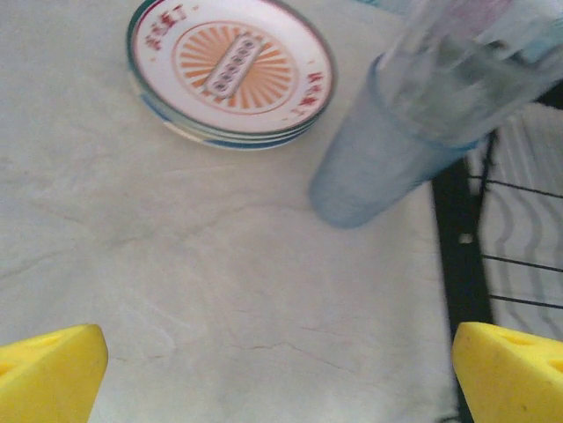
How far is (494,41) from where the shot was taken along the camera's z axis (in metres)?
0.150

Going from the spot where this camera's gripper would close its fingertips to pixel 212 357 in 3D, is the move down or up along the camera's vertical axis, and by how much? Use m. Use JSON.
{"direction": "down", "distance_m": 0.069}

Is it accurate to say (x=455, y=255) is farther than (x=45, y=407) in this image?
Yes

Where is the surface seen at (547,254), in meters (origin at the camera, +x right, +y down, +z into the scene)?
(0.295, 0.045, 0.371)

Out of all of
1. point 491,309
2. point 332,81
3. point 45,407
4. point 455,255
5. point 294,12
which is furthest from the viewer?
point 294,12

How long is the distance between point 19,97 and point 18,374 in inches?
12.51

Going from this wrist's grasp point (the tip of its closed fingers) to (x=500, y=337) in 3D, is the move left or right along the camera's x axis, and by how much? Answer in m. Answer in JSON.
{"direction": "right", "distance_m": 0.051}

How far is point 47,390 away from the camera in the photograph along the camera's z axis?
71mm

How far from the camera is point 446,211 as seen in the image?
0.989 feet

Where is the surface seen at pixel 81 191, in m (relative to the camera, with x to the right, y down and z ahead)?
(-0.157, -0.017, 0.275)

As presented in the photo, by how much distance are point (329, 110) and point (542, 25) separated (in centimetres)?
25.0

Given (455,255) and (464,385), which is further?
(455,255)

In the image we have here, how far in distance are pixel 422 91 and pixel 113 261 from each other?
0.779ft

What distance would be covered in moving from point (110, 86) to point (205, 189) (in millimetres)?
138

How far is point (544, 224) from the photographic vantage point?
0.389 meters

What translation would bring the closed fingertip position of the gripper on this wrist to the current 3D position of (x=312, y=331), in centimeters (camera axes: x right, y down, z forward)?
(2.8, 5.9, 18.1)

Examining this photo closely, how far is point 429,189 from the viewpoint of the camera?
14.47 inches

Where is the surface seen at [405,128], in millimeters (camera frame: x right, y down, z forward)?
(73, -48, 195)

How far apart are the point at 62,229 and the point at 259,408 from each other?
0.197 meters

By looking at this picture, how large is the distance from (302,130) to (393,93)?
13.6 centimetres

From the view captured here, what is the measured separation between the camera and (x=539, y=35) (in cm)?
14.3

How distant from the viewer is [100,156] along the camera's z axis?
0.958 ft

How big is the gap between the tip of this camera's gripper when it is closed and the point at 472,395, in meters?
0.050

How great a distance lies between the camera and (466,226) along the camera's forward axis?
27.9 cm

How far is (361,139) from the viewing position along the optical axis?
0.221 meters

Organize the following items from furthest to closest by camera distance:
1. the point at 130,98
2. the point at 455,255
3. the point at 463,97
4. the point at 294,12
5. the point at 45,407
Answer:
the point at 294,12
the point at 130,98
the point at 455,255
the point at 463,97
the point at 45,407

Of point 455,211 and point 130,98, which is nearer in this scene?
point 455,211
